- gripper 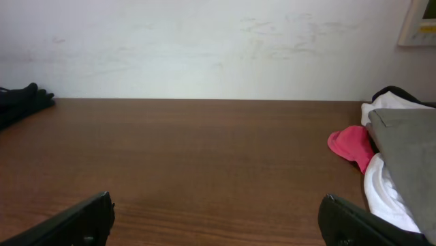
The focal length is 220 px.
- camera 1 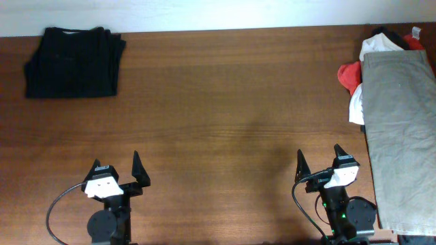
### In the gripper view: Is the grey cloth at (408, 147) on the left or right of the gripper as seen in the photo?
right

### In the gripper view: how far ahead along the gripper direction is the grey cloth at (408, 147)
about 216 mm

